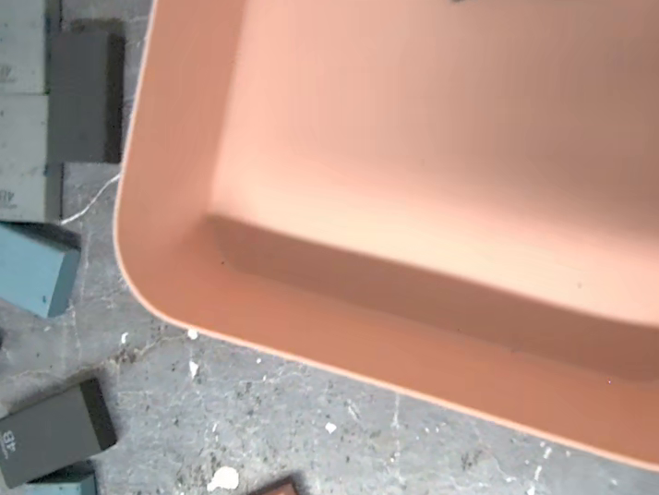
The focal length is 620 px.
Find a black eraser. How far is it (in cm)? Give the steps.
Pixel: (57, 431)
Edges: (38, 400), (65, 466)
Apparent span = sqrt((65 - 38)^2 + (466 - 400)^2) = 71 px
True span: about 2.5 cm
Distance = focal length * true span / apparent span = 620 * 2.5 / 71 = 21.8 cm
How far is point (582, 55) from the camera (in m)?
0.197
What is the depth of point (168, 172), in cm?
20.1
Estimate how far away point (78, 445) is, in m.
0.228
